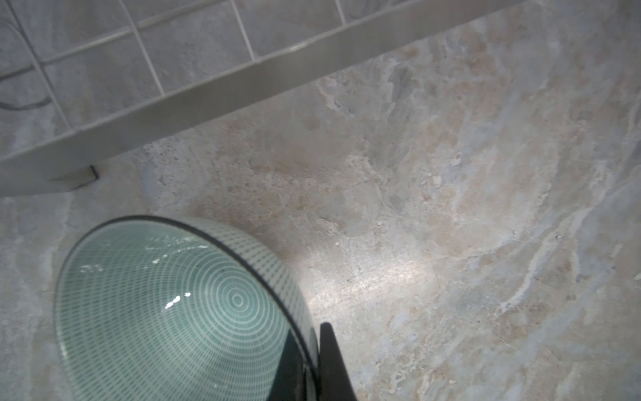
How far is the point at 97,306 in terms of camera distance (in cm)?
10.4

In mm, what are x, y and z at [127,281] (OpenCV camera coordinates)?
(-92, 35, 110)

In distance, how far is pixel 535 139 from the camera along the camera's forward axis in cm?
14.4

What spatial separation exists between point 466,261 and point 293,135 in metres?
0.14

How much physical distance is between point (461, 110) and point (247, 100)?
0.13 metres

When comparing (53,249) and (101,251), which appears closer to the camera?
(101,251)

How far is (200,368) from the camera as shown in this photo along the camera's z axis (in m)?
0.12

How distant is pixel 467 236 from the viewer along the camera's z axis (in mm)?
150

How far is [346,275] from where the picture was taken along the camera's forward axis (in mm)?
148

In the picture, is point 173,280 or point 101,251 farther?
point 173,280

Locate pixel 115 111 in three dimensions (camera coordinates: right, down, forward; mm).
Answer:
(-112, -49, 126)

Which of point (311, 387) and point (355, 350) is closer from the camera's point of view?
point (311, 387)

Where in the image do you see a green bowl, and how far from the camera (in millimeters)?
(174, 312), 125 millimeters

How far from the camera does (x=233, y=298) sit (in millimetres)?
131

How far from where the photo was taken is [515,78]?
0.452 ft

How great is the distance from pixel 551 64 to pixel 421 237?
4.99 inches

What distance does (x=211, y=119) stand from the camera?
130 millimetres
